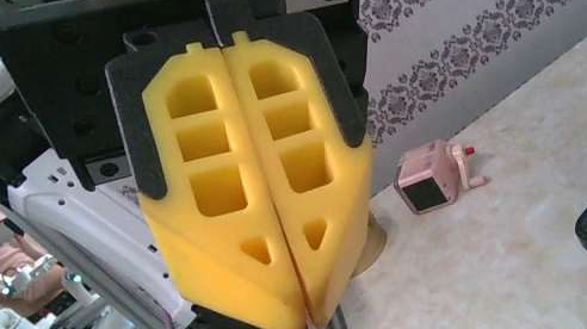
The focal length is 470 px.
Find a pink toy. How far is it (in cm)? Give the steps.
Position in the image: (433, 171)
Edges: (397, 191), (466, 161)
Span in pixels = √((466 − 397)² + (191 − 161)²) = 75 px
Real span ≈ 9.2 cm
Depth = focal length × real span / span in pixels = 470 × 9.2 / 75 = 57.7 cm
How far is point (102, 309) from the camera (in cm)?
121.4
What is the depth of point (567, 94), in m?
0.58
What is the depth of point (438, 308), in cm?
45.2
